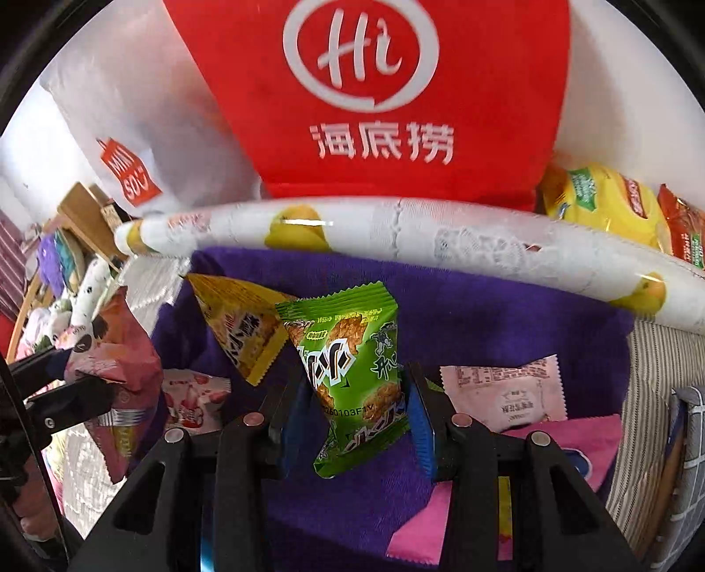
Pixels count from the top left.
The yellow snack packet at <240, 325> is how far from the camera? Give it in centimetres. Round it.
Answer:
17 centimetres.
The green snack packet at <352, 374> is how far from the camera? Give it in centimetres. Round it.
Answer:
9 centimetres.
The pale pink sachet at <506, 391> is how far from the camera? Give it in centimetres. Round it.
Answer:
13 centimetres.
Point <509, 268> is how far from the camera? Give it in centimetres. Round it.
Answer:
14 centimetres.
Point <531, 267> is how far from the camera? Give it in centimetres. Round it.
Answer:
13 centimetres.
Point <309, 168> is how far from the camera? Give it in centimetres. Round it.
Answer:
19 centimetres.
